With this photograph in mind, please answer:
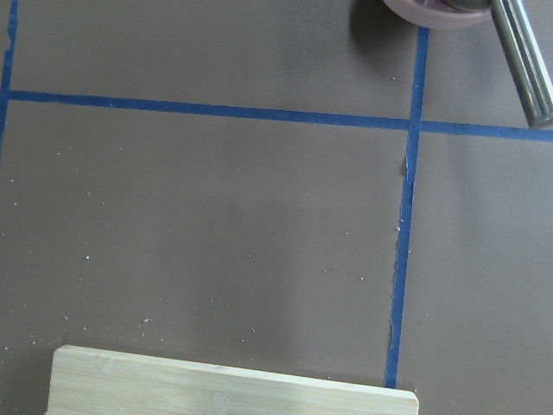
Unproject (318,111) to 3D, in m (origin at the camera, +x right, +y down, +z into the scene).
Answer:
(0.038, -0.089, 0.372)

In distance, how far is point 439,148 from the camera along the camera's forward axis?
363 millimetres

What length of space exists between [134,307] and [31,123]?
8.26 inches

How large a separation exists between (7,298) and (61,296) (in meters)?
0.06

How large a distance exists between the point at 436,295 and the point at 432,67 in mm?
207

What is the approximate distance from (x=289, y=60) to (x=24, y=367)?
39.4 centimetres

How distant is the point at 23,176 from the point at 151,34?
0.622ft

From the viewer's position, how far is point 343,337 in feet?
1.20

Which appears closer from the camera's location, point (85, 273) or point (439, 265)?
point (439, 265)

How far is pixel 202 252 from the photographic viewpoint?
0.38m

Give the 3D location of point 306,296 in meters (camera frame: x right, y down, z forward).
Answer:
(0.027, 0.084, 0.369)

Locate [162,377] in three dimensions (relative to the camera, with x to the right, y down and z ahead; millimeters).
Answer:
(-104, 156, 363)

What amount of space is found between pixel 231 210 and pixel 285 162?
0.07 metres

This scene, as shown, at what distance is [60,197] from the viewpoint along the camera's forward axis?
1.287ft

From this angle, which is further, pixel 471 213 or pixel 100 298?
pixel 100 298

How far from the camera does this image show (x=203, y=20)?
1.260ft

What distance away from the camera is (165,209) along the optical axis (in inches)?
15.08

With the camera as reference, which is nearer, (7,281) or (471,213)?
(471,213)

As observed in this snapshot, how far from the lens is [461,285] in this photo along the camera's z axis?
0.36 metres

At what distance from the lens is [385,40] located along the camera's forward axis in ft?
1.21

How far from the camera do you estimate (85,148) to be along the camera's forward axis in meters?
0.39
